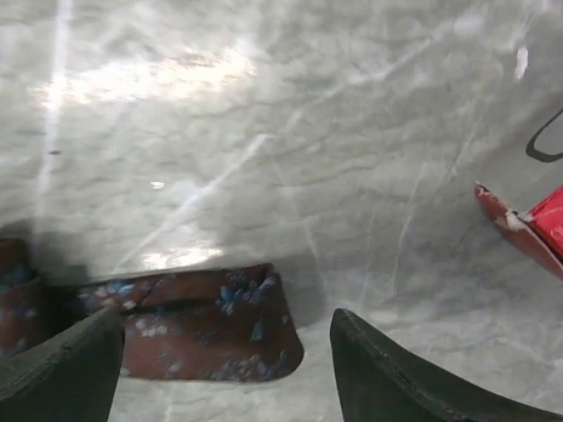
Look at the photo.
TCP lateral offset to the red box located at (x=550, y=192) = right 0.078 m
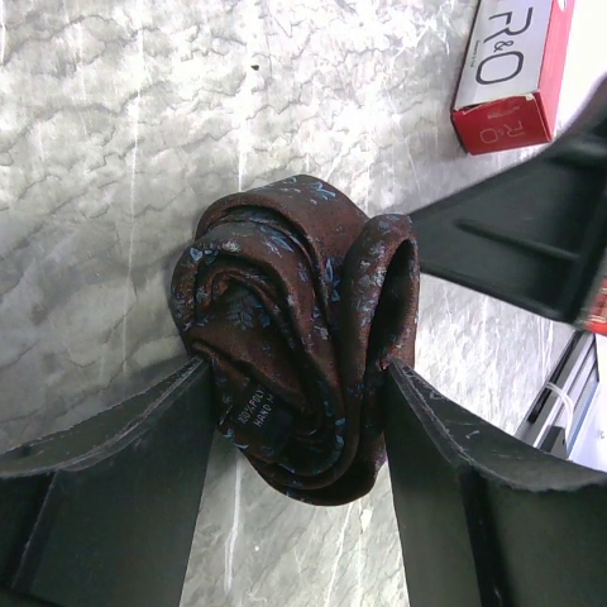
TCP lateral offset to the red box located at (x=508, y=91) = right 0.110 m
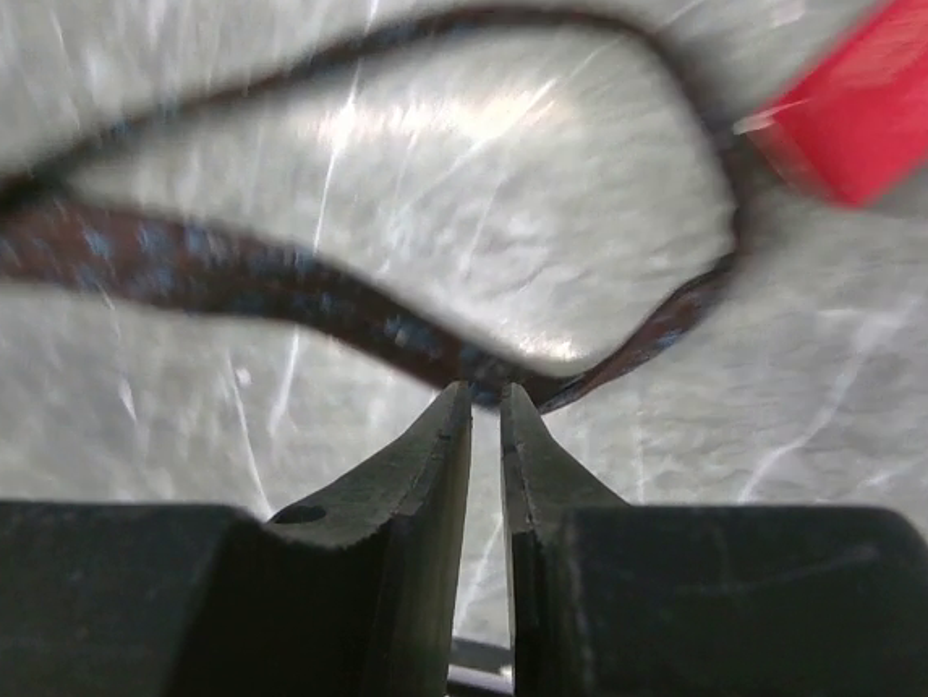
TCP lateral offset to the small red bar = right 0.114 m
